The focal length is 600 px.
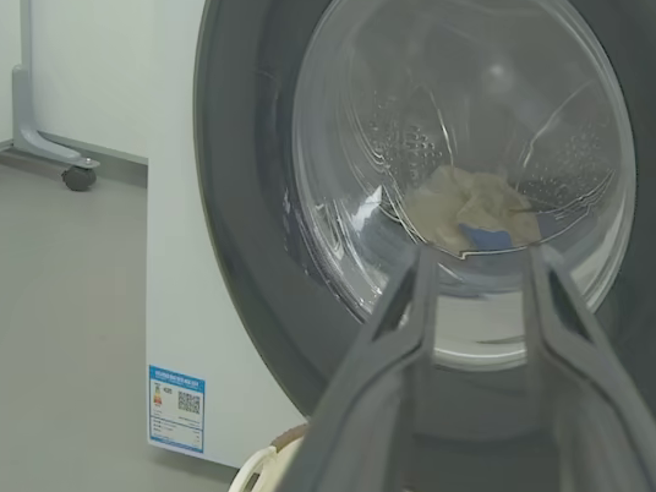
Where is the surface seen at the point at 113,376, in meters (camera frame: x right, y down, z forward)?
(-0.267, 0.164, 0.877)

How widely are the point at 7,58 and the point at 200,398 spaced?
0.946 m

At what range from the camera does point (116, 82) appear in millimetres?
1300

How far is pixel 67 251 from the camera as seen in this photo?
3.752 feet

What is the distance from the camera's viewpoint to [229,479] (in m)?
0.743

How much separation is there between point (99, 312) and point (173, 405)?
0.346m

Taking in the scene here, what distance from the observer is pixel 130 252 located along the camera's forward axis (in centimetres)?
116.4

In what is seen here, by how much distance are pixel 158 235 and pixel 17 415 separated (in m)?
0.337

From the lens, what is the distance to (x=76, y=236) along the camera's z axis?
119.1 centimetres

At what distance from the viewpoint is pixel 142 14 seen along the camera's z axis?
121.2cm

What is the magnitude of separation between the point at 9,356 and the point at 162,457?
0.896ft

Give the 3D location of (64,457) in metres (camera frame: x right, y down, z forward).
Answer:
(-0.278, 0.227, 0.758)

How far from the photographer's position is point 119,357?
913mm

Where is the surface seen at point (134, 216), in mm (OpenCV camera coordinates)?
(-370, -63, 1297)

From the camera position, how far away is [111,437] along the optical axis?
2.585 ft

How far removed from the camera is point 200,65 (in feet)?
1.619
